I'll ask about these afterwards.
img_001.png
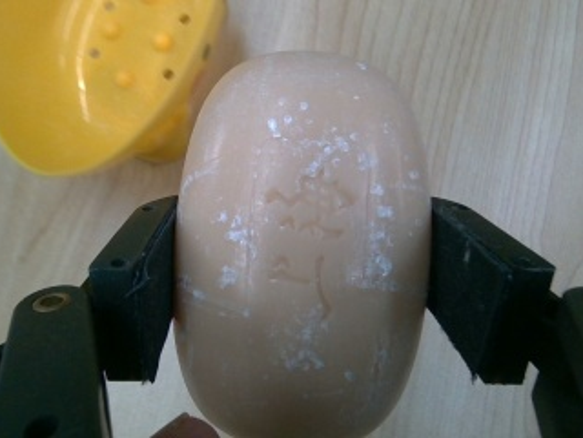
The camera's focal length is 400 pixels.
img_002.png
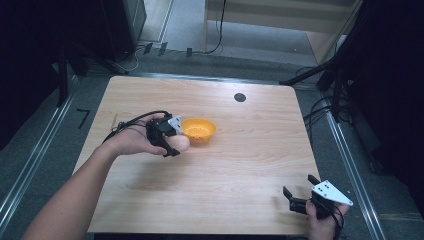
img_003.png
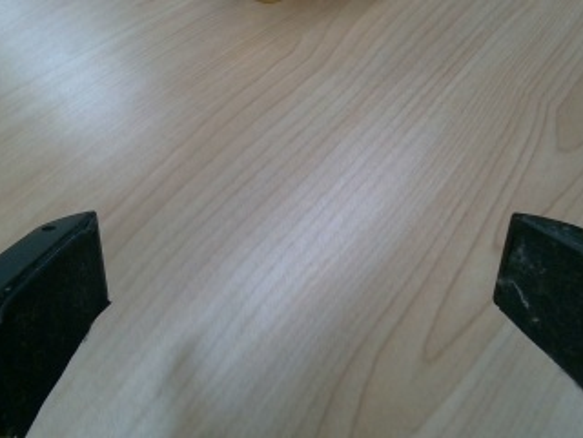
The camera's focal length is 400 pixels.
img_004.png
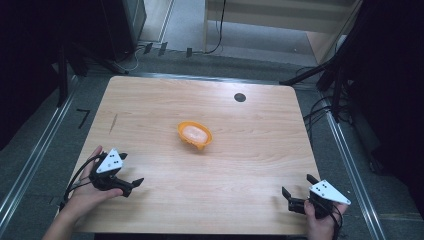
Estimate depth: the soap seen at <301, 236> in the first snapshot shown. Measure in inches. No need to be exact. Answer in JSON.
{"answer_in": 3}
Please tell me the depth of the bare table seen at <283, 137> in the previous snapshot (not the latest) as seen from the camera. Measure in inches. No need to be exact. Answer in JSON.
{"answer_in": 7}
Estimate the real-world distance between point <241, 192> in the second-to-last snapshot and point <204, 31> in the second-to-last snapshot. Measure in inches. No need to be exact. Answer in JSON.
{"answer_in": 4}
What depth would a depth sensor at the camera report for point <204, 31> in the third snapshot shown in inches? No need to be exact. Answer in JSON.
{"answer_in": 8}
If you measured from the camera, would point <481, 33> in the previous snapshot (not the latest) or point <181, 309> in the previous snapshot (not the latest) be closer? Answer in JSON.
{"answer": "point <181, 309> in the previous snapshot (not the latest)"}
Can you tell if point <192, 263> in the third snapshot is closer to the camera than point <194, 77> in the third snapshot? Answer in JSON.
{"answer": true}
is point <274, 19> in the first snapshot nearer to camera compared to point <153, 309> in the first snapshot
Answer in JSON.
{"answer": false}
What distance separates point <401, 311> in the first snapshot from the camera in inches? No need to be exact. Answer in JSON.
{"answer_in": 3}
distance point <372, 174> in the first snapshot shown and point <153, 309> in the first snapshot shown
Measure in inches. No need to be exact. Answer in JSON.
{"answer_in": 2}
